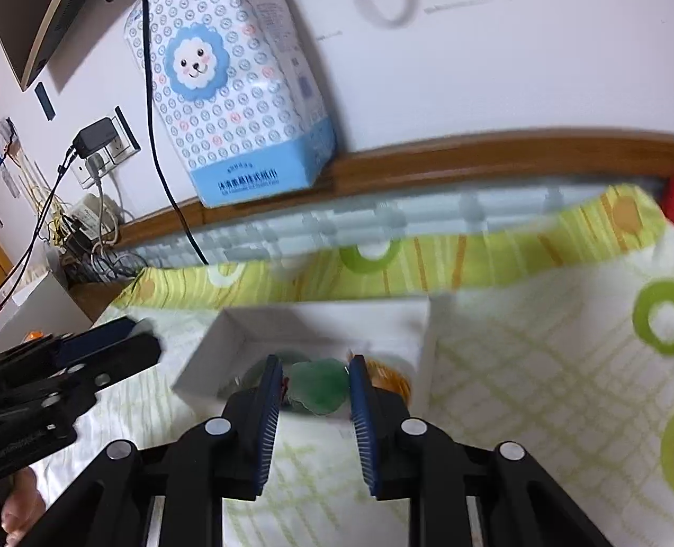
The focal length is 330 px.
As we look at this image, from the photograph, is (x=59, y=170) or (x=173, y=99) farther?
(x=59, y=170)

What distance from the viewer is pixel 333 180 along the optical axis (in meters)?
0.328

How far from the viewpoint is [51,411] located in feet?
0.240

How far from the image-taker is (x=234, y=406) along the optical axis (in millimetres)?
87

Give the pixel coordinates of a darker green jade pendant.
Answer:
[320,382]

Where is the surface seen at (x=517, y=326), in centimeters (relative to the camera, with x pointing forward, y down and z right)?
(21.4, 3.8, 13.6)

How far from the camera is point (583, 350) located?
17.5 centimetres

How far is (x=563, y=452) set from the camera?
133 millimetres

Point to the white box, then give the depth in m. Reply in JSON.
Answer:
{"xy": [233, 334], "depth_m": 0.290}

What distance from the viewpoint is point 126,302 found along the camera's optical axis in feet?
1.418

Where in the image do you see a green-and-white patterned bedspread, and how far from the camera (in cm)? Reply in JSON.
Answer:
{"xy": [556, 363], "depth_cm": 17.8}

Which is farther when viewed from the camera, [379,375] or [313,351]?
[313,351]

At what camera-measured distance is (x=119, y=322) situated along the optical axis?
16.2 centimetres

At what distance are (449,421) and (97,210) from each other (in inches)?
26.58

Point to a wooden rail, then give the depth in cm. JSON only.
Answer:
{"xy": [476, 151], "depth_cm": 26.1}

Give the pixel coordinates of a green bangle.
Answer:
(259,371)

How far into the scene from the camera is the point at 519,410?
16.7 centimetres

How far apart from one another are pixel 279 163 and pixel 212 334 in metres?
0.167

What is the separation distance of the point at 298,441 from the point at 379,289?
6.07 inches

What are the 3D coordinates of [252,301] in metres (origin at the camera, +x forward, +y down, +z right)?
(0.357, 0.032, -0.095)

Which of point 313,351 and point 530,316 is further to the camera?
point 313,351

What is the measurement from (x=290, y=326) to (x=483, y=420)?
0.562 ft
